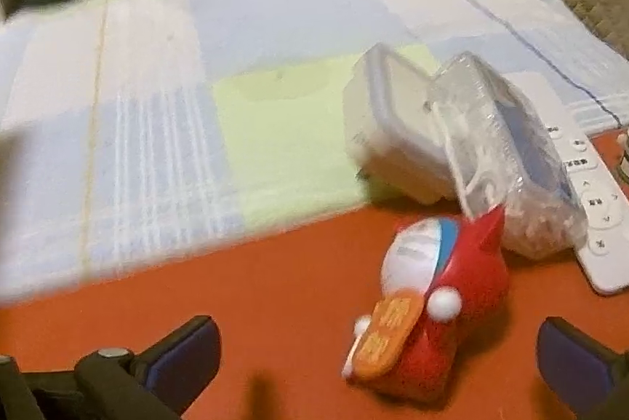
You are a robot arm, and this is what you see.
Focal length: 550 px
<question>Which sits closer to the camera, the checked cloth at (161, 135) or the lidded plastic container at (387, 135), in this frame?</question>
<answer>The lidded plastic container, it seems.</answer>
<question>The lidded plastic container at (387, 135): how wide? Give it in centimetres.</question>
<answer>Probably around 3.5 centimetres.</answer>
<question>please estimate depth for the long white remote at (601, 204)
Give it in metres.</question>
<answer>Estimated at 0.237 metres.</answer>
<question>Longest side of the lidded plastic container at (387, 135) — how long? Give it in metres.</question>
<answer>Best guess, 0.071 metres.</answer>
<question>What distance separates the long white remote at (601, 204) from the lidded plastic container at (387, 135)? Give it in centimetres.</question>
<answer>It's about 10.6 centimetres.</answer>
